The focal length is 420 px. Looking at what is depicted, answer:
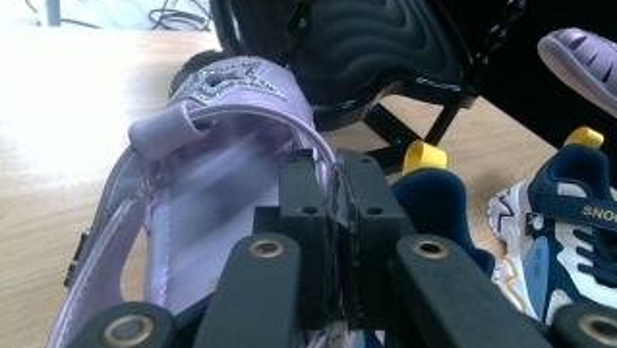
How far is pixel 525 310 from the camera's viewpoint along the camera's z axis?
12.64 inches

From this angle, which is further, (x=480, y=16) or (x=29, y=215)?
(x=480, y=16)

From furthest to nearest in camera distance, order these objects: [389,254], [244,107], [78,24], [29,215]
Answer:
[78,24], [29,215], [244,107], [389,254]

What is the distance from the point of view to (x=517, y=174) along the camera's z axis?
53.9cm

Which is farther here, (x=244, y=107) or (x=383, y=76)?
(x=383, y=76)

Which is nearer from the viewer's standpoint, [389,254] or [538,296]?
[389,254]

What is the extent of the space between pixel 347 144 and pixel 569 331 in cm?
40.9

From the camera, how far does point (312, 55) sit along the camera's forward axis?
315mm

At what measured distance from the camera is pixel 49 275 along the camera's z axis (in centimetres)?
23.8

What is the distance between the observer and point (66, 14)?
1.791 m

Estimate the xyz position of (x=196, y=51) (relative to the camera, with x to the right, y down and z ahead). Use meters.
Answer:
(-0.137, -0.149, 0.513)

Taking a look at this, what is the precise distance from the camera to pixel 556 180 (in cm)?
36.3

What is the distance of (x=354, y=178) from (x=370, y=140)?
39.0 centimetres

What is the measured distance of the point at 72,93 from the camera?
1.225 feet

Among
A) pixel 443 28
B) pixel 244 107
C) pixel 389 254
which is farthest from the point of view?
pixel 443 28

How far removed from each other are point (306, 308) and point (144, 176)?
63 mm

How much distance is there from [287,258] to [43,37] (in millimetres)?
471

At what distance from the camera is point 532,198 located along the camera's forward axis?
14.89 inches

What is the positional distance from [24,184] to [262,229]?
0.264 m

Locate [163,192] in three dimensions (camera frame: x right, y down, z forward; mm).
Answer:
(-44, 6, 126)

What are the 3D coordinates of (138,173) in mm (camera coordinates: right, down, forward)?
(-48, 0, 118)

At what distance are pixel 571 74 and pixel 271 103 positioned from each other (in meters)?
0.381

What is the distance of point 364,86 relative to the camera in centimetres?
31.7
